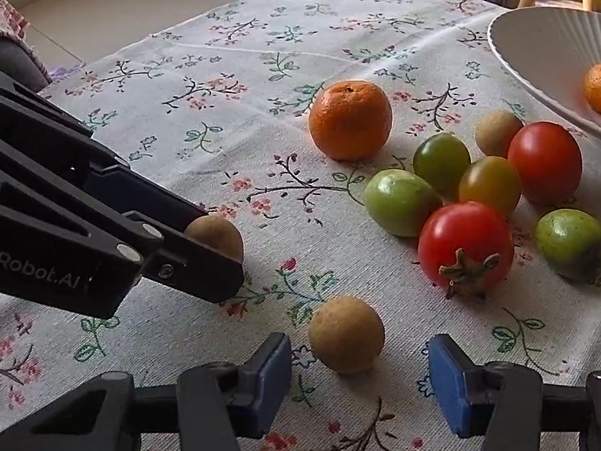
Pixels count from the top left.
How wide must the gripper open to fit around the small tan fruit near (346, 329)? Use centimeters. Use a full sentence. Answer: For the small tan fruit near (346, 329), the width is 2.4 cm.
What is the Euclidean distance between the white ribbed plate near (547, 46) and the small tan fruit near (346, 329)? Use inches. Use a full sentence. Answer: distance from the white ribbed plate near (547, 46) to the small tan fruit near (346, 329) is roughly 10.0 in
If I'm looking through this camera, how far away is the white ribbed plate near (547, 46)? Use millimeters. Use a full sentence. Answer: The camera is separated from the white ribbed plate near (547, 46) by 294 mm.
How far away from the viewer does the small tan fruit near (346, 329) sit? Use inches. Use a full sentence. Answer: Along the camera's viewing axis, the small tan fruit near (346, 329) is 5.8 in out.
